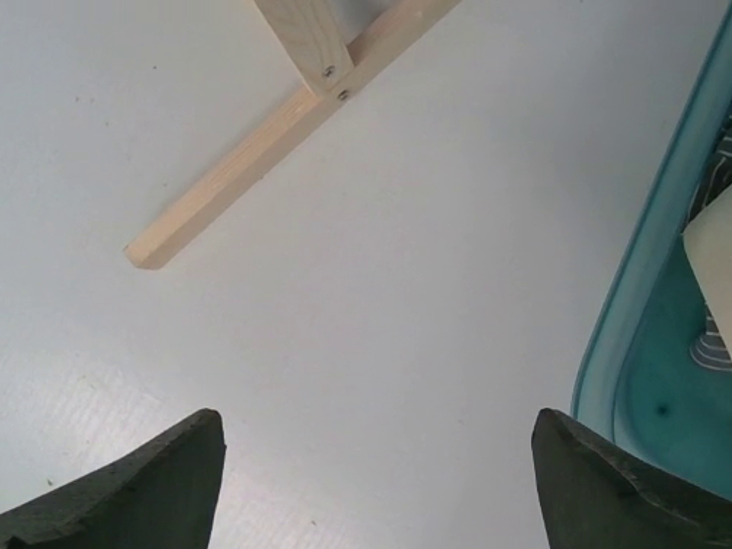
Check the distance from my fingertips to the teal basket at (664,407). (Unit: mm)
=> Approximately 205 mm.
